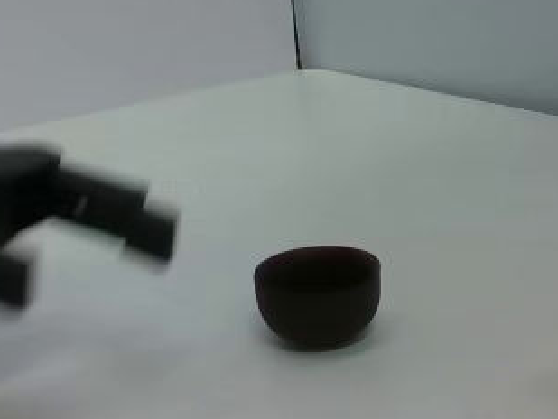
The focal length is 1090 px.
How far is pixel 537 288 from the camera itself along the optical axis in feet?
1.55

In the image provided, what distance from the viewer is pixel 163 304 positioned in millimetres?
493

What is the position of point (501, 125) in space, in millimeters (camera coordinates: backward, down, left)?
(-736, -57, -150)

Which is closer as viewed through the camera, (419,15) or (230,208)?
(230,208)

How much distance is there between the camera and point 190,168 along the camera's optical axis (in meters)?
0.71

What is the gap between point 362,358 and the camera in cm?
42.4

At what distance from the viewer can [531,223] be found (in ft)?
1.82

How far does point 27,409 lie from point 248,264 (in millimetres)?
150

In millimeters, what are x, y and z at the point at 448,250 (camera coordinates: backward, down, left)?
(-525, 19, -81)

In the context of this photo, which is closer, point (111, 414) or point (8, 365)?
point (111, 414)

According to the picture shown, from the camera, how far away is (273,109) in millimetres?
849

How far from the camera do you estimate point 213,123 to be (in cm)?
82.0

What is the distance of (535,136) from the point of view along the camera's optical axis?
704mm

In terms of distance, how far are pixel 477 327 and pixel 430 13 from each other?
17.39 inches

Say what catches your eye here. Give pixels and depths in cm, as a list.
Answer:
- teacup [318,295]: 41.9 cm

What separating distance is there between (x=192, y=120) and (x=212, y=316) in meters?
0.39

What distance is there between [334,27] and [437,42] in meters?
0.13

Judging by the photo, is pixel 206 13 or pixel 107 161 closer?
pixel 107 161
